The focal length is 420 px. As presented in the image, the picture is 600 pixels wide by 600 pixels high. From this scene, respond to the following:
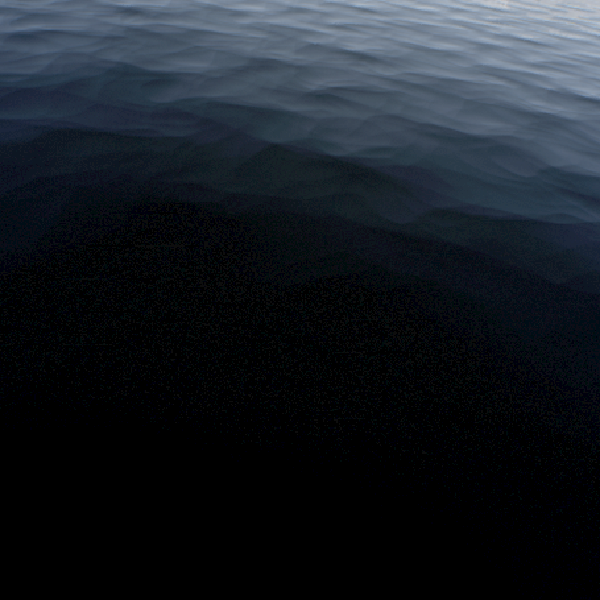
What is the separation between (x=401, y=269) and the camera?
1535 cm

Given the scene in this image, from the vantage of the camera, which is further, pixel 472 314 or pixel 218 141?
pixel 218 141

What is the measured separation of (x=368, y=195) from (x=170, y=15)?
29094 mm

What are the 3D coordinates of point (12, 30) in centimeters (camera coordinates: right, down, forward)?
(-1906, -1786, 2605)

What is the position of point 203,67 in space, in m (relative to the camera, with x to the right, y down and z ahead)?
(-6.39, -15.36, 26.73)

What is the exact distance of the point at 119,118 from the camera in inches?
787

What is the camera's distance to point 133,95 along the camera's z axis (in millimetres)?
22075

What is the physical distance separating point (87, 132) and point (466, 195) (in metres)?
17.8

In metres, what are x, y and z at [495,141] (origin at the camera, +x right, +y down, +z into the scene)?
(11.61, -9.57, 25.47)

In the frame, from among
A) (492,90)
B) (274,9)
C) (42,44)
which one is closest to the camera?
(42,44)

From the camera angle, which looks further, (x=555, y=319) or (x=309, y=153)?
(x=309, y=153)

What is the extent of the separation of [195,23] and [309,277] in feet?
103

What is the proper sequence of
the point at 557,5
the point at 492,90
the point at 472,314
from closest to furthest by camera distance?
the point at 472,314, the point at 492,90, the point at 557,5

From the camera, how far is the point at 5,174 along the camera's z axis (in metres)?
15.3

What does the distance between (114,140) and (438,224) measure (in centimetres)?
1480

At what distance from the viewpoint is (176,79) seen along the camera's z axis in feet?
80.6

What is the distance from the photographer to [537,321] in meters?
14.7

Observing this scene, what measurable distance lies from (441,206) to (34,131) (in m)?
18.4

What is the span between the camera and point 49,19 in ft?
95.0

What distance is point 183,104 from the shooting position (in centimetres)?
2222

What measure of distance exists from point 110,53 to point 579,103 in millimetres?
35424

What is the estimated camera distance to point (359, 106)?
26196mm

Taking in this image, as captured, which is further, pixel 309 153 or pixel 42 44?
pixel 42 44
